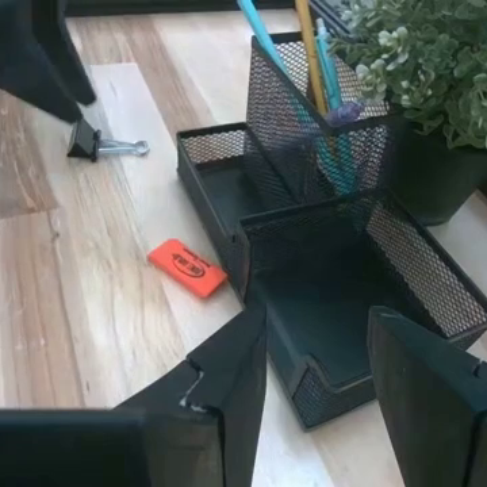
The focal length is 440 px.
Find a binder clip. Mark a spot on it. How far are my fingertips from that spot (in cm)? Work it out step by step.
Where the fingertips would meet: at (320, 320), depth ≈ 10.9 cm
Binder clip: at (88, 146), depth ≈ 32.5 cm
Ahead = object depth - fingertip depth = 32.5 - 10.9 = 21.6 cm
Right of the fingertips ≈ -15.1 cm
Down from the fingertips ≈ -9.2 cm
Total distance = √(ahead² + right² + down²) = √(21.6² + (-15.1)² + (-9.2)²) = 27.9 cm
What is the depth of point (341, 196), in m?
0.260
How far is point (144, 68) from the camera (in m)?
0.422
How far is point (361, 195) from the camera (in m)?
0.262
